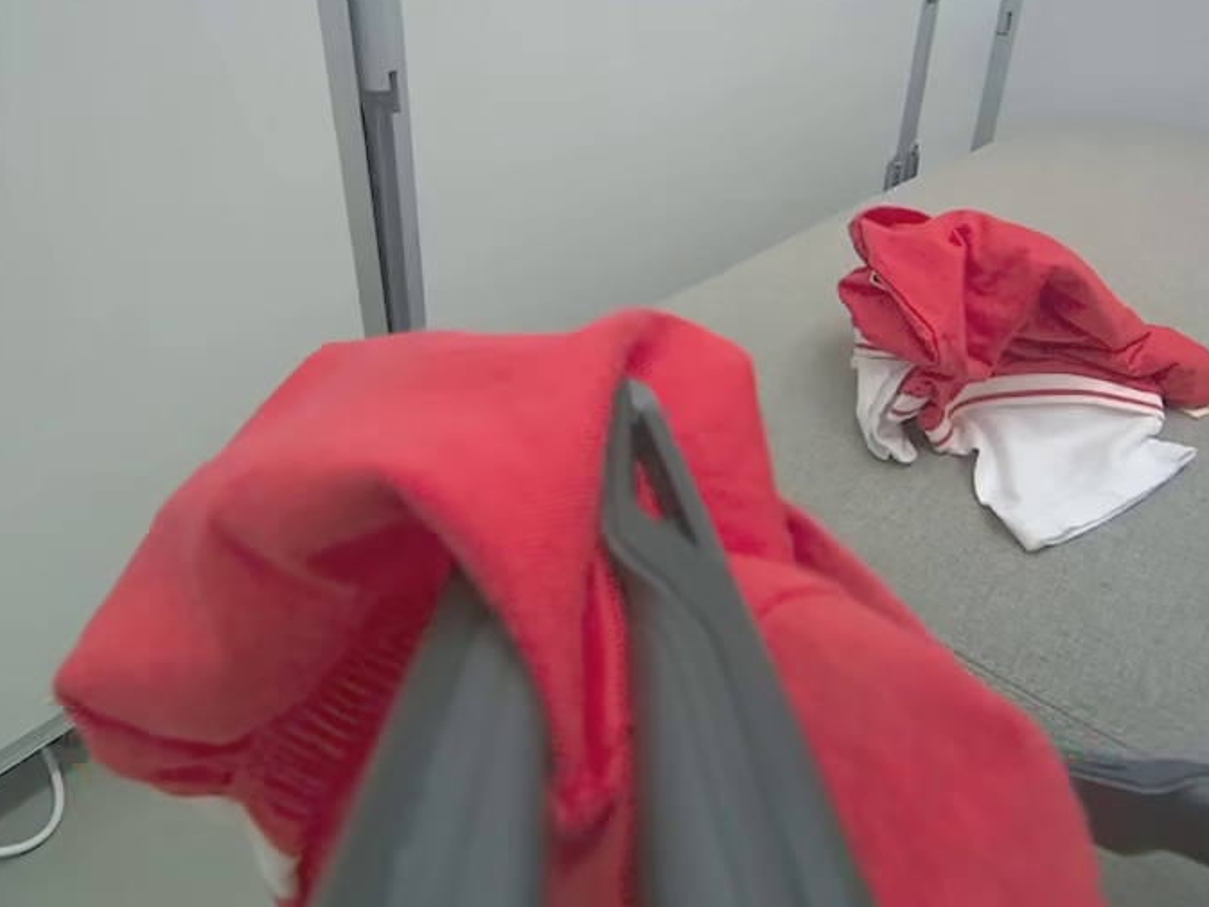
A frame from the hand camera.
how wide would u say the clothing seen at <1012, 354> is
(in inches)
It's about 4.9 in across.
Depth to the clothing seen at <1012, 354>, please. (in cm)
Roughly 49.6 cm.
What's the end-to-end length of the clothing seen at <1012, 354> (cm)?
20.0 cm.
